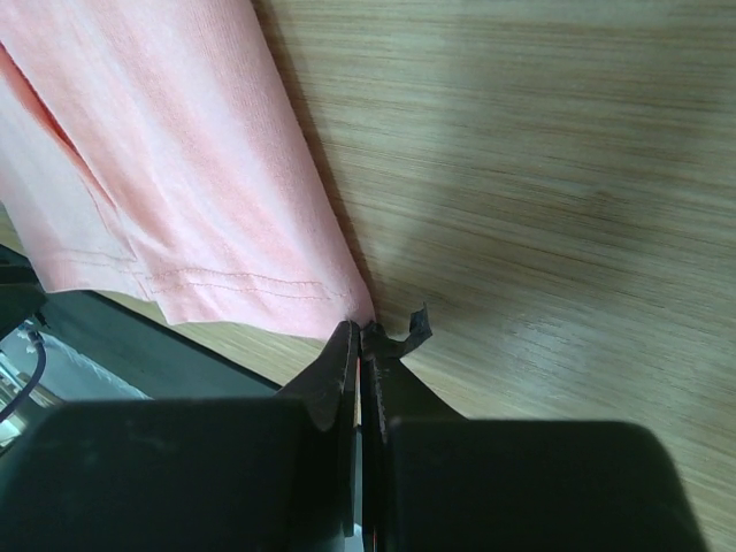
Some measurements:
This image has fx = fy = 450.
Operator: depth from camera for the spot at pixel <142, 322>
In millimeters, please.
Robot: Approximately 269 millimeters.
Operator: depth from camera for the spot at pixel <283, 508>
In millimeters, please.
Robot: Approximately 33 millimeters.
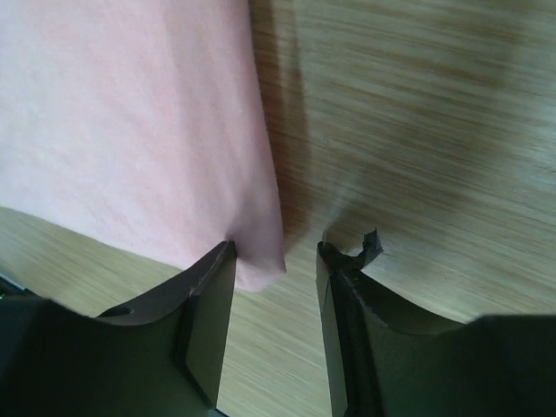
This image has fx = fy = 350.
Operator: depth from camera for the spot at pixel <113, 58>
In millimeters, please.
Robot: Approximately 124 millimeters.
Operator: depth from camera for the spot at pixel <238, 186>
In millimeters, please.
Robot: Approximately 133 millimeters.
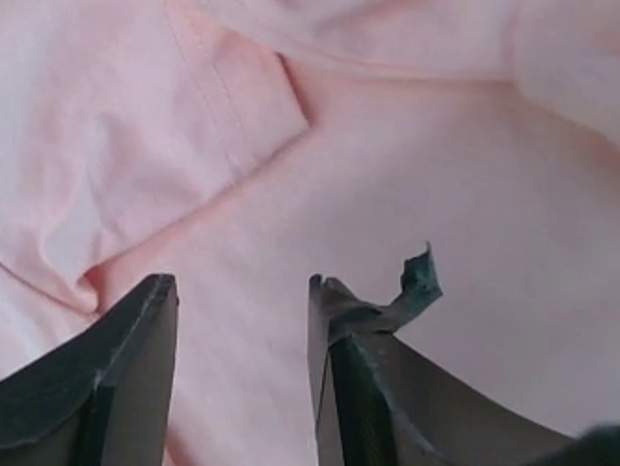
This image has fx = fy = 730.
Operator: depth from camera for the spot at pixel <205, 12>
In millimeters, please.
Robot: Approximately 206 millimeters.
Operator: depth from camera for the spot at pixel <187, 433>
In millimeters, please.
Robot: Approximately 213 millimeters.
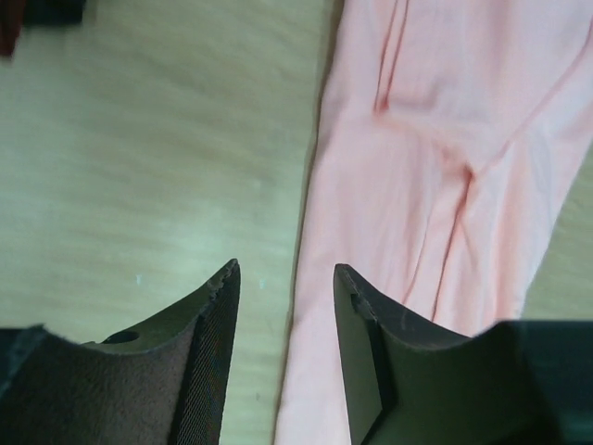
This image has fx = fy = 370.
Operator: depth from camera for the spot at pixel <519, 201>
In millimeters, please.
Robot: Approximately 298 millimeters.
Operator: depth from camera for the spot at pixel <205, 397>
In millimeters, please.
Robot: Approximately 85 millimeters.
